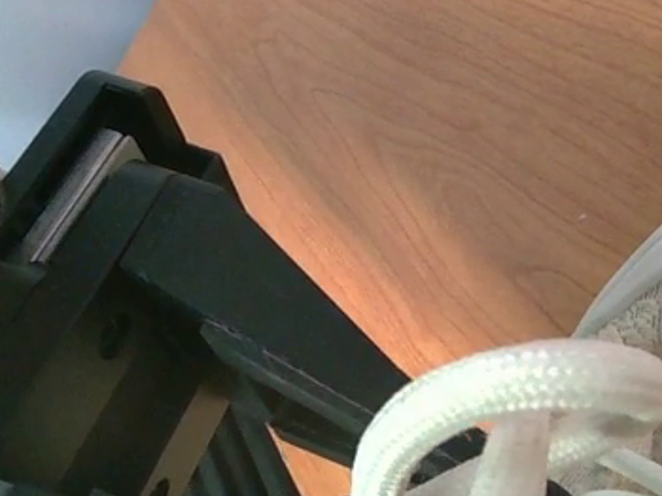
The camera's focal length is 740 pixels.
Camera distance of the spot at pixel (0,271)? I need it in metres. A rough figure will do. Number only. 0.12
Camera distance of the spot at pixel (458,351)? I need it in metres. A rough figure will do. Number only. 0.26
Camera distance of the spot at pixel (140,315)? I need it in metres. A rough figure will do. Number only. 0.12
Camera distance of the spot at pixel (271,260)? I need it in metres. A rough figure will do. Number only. 0.12
